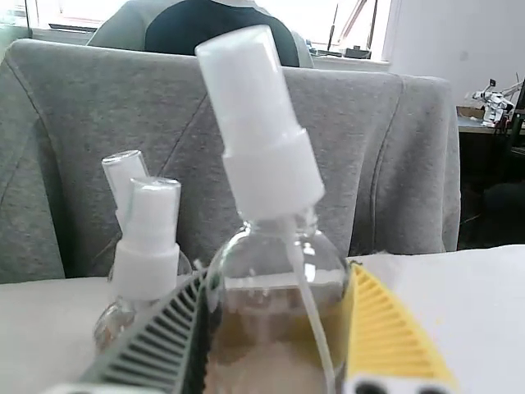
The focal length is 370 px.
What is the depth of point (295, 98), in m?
0.343
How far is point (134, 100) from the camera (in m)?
0.326
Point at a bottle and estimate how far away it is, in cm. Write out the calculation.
Location: (146, 252)
Edges: (114, 260), (176, 275)
Apparent size = √((176 − 114)² + (275 − 260)²) = 64 px
Physical size ≈ 2.4 cm
Depth = focal length × physical size ÷ apparent size = 370 × 2.4 ÷ 64 = 13.9 cm
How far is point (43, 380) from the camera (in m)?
0.229
